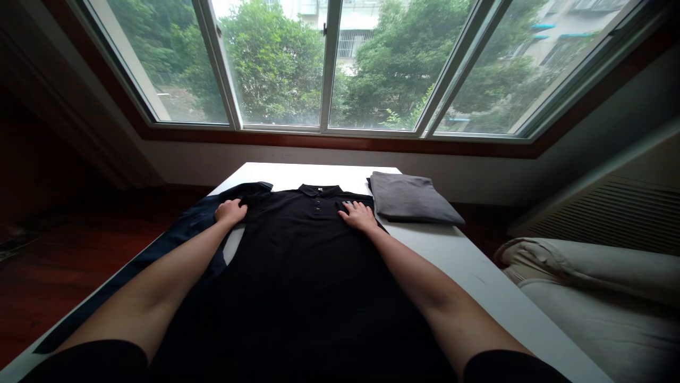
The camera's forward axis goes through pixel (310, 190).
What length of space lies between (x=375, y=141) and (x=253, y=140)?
3.605 ft

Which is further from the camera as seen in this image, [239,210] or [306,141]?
[306,141]

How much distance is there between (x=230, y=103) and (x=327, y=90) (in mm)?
689

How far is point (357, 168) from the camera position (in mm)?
937

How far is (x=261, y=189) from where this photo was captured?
67.0 cm

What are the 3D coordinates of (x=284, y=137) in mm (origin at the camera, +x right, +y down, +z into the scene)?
(-238, -636, 1505)

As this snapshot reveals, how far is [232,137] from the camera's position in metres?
1.481

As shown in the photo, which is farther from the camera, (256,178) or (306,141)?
(306,141)

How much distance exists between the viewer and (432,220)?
54.4 centimetres

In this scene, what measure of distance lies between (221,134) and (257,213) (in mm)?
1304

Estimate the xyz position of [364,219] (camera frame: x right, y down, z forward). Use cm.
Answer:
(16.3, 11.8, 50.1)

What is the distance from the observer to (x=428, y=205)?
0.577m

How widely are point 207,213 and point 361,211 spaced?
0.521 meters

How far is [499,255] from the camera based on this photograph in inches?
43.70

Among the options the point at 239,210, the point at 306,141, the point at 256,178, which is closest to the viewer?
the point at 239,210

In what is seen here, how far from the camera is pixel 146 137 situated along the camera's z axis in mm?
1484

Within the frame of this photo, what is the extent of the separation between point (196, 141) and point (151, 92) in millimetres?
585

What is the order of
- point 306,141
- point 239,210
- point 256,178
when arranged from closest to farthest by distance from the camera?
point 239,210 < point 256,178 < point 306,141

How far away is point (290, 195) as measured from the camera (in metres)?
0.676

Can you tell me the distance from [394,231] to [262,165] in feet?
2.610

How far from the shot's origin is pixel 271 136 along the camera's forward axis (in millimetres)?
1482

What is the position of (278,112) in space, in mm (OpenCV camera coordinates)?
(-968, -3176, 5064)
